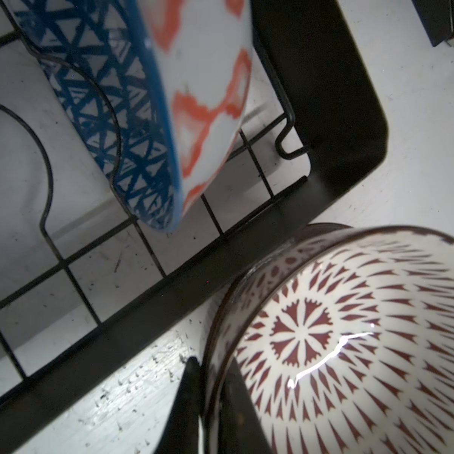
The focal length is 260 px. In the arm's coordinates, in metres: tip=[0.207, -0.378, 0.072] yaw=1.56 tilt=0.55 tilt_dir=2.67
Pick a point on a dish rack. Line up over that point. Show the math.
Dish rack: pixel (306, 49)
Spot straight below the gripper: (208, 369)
Gap right in the picture ≈ 0.049 m
Gap up in the picture ≈ 0.126 m
Picture right, in the arm's axes = (cos(yaw), sin(yaw)) = (cos(1.56), sin(1.56)) = (0.011, 1.000)
Picture up, in the arm's axes = (-sin(yaw), cos(yaw)) = (-1.000, 0.011)
Move = gap right × picture right + gap up × picture up = 0.049 × (0.011, 1.000) + 0.126 × (-1.000, 0.011) = (-0.125, 0.050) m
Target = tip + move = (0.207, -0.378) + (-0.125, 0.050) = (0.082, -0.328) m
Length of the move = √((-0.125)² + 0.050²) = 0.135 m
Lined up already (within 0.02 m)? 0.135 ≥ 0.02, so no
